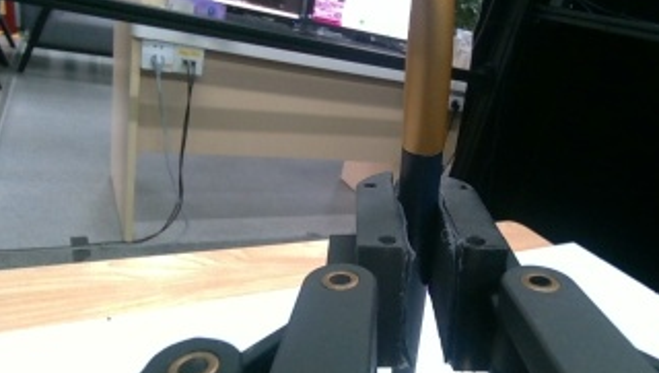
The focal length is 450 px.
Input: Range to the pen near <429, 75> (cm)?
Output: 8.5 centimetres.
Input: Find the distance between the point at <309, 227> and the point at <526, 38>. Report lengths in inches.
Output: 43.0 inches.
